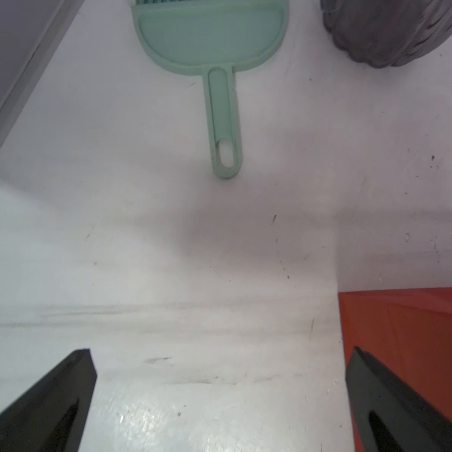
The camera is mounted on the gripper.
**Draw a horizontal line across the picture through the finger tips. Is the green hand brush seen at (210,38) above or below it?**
above

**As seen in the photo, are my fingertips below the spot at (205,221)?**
yes

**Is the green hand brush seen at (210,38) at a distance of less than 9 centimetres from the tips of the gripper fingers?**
no

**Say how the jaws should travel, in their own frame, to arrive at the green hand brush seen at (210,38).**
1.5 centimetres left; 11.9 centimetres up; 17.5 centimetres forward

